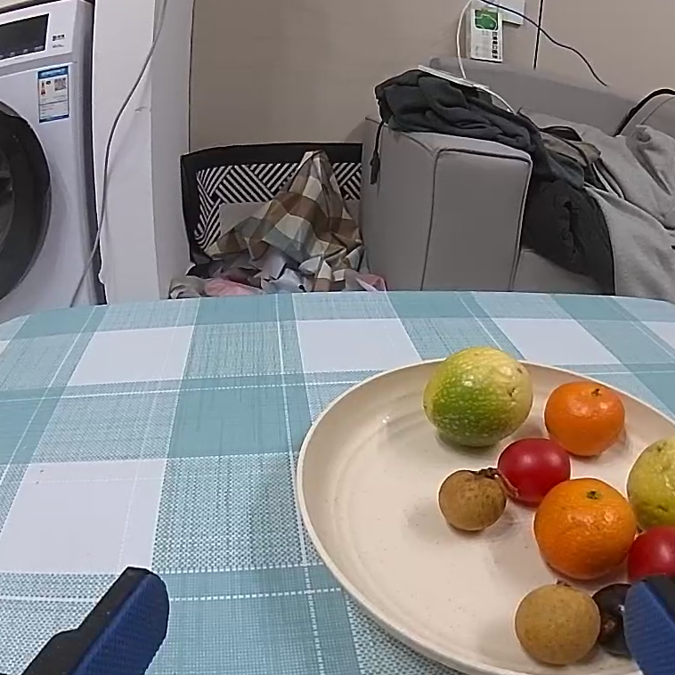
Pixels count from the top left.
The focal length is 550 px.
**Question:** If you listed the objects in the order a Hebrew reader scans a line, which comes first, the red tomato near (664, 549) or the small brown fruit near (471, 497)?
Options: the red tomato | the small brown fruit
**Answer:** the red tomato

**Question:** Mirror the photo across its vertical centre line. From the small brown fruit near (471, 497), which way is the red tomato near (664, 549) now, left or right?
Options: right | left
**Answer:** left

